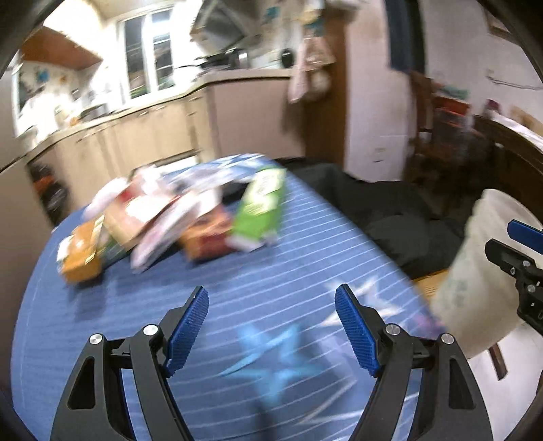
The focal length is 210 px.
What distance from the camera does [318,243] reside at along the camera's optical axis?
0.752 ft

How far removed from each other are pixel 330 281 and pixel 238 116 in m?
0.97

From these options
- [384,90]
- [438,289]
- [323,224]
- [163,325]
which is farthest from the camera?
[384,90]

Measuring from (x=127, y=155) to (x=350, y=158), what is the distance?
2.28 meters

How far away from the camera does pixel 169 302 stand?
0.576 ft

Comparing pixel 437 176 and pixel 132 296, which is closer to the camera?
pixel 132 296

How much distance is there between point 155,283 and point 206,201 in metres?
0.11

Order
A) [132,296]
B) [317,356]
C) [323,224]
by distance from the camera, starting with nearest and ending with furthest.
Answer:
[317,356] < [132,296] < [323,224]

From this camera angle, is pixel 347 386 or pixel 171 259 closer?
pixel 347 386

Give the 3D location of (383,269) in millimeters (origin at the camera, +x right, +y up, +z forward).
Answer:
(117, -41, 192)

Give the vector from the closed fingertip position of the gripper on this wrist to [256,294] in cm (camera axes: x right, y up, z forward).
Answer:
(-1.4, -2.4, 5.1)

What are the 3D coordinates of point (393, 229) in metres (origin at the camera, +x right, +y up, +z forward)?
(0.489, 0.001, 0.734)

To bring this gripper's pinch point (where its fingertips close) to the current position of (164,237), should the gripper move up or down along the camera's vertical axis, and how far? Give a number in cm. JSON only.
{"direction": "up", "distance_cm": 2.7}

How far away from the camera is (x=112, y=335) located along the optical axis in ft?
0.46

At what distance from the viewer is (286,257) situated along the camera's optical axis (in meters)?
0.22

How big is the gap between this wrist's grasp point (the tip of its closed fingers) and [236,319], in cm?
6.0

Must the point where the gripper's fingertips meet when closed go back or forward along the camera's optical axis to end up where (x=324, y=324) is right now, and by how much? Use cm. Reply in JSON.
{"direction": "forward", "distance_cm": 2.3}

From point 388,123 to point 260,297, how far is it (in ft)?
4.18

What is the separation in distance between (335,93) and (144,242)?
38.11 inches

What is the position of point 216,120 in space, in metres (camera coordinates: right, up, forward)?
(-0.269, 0.527, 0.882)

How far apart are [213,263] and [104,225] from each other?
143 millimetres

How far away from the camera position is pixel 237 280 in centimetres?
19.6

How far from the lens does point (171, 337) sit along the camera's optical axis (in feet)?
0.23

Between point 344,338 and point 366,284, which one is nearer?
point 344,338

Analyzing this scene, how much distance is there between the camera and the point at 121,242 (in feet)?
0.63

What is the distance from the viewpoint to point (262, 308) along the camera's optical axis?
17.0 centimetres

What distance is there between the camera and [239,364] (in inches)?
5.15
